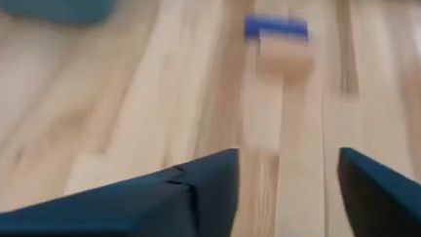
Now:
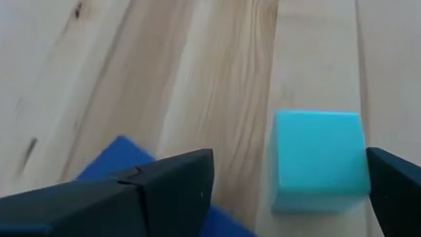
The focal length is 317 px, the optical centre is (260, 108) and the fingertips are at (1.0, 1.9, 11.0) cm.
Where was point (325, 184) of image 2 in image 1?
out of view
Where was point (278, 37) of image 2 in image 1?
[279, 182]
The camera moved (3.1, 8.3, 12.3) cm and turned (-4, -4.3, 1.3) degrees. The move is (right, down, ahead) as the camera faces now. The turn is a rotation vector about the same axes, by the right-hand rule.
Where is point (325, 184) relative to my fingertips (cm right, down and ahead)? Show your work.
In image 1: out of view, so can't triangulate
Depth by eye ≈ 10.1 cm
Right of the camera = (x - centre x) · depth / focal length = (325 - 260) · 10.1 / 317 = 2.1 cm
Down from the camera = (y - centre y) · depth / focal length = (184 - 108) · 10.1 / 317 = 2.4 cm
From the fingertips = (right, down, depth) - fingertips = (2.1, 2.4, 10.1) - (1.0, 1.9, 11.0) = (1.1, 0.5, -0.9) cm
Between the fingers? yes
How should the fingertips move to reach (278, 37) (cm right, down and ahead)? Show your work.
In image 1: (279, 182)
Lens distortion: small
With the camera's turn undone = (279, 182) rotated by (4, 4.3, -1.3) degrees = (304, 159)
Parallax in y = 159 - 37 = 122 px
Pixels from centre = 159 - 108 = 51 px
Depth = (focal length · move down - pixels from centre · move ahead) / parallax = (317 · 8.3 - 51 · 12.3) / 122 = (2631.1 - 627.3) / 122 = 2003.8 / 122 = 16.4 cm
Right of the camera = (x - centre x) · depth / focal length = (278 - 260) · 16.4 / 317 = 0.9 cm
Down from the camera = (y - centre y) · depth / focal length = (37 - 108) · 16.4 / 317 = -3.7 cm
From the fingertips = (right, down, depth) - fingertips = (0.9, -3.7, 16.4) - (1.0, 1.9, 11.0) = (-0.1, -5.6, 5.4) cm
Between the fingers? no
